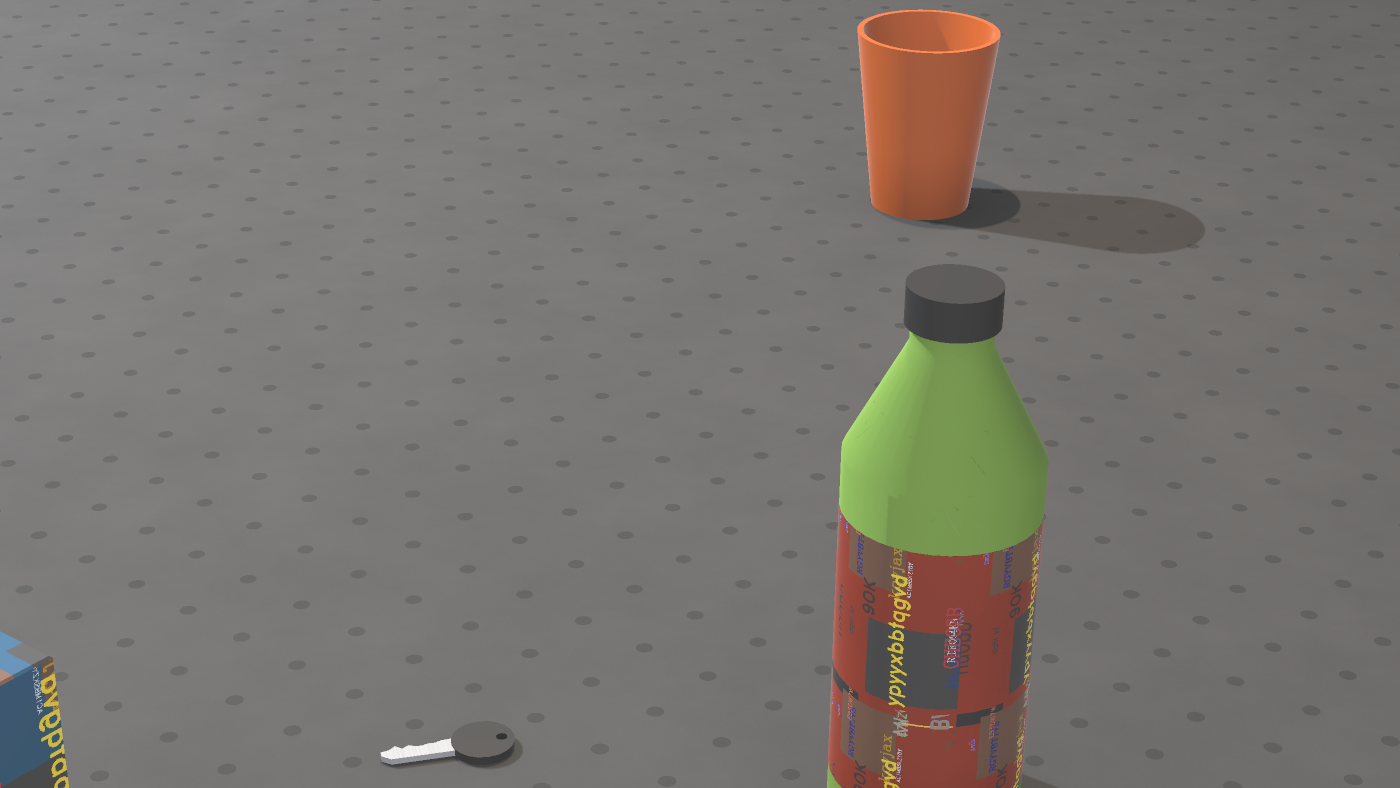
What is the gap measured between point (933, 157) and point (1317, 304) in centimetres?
21.1

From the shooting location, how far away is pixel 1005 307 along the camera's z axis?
117.3 centimetres

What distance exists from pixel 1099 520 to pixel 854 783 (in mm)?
243

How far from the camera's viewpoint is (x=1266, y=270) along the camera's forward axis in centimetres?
121.8

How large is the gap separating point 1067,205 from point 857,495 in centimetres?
59.2

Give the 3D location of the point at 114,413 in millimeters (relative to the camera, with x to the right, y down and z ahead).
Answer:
(-258, 9, 1059)

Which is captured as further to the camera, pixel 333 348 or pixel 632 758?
pixel 333 348

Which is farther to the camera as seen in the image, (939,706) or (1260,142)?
(1260,142)

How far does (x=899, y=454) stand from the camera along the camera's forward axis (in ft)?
2.381

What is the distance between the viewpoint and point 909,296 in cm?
72.1

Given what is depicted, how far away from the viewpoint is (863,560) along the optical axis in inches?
29.28

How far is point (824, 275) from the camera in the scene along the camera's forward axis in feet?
3.955

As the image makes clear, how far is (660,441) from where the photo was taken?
3.414ft

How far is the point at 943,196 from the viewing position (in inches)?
49.92

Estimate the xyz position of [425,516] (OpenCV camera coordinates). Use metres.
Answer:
(-0.112, 0.050, 0.978)

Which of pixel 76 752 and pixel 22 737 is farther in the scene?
pixel 76 752

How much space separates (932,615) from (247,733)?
0.255m
